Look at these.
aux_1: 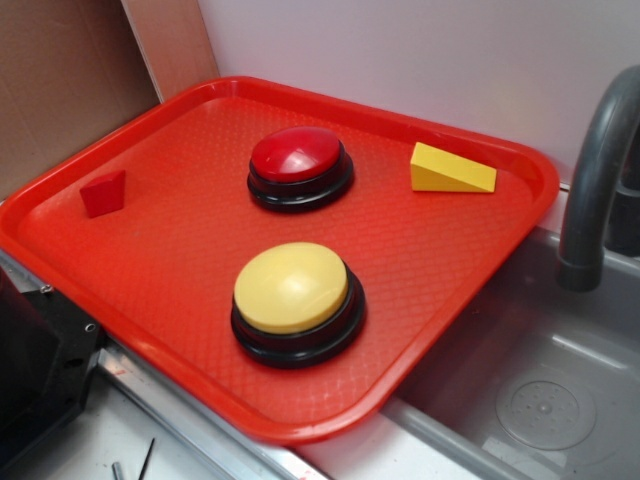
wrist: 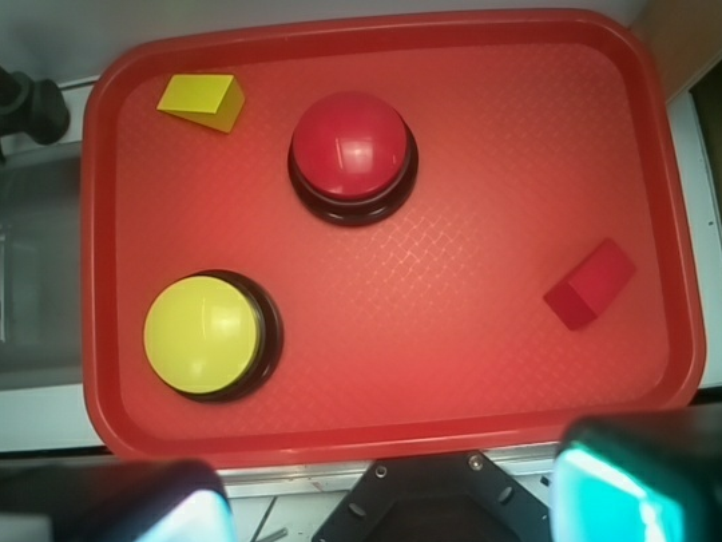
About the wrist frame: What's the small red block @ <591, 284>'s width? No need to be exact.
37 millimetres
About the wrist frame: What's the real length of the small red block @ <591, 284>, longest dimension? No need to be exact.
68 millimetres
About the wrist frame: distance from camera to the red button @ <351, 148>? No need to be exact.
298 millimetres
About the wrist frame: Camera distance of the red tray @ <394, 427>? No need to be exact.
316 millimetres
